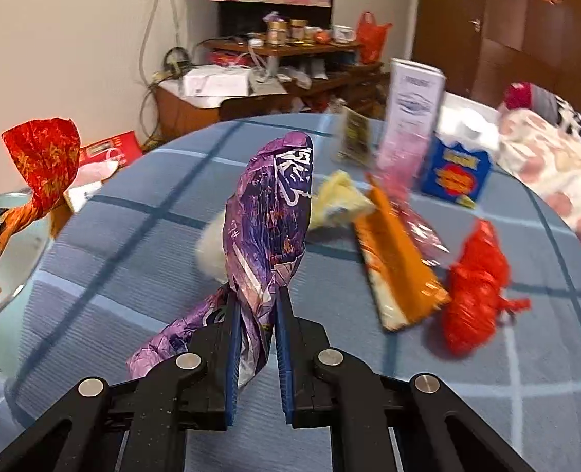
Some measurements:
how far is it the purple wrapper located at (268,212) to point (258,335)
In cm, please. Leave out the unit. 4.4
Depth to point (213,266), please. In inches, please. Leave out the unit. 8.6
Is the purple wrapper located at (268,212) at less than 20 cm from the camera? yes
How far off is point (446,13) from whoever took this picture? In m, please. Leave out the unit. 2.635
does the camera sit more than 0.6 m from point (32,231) no
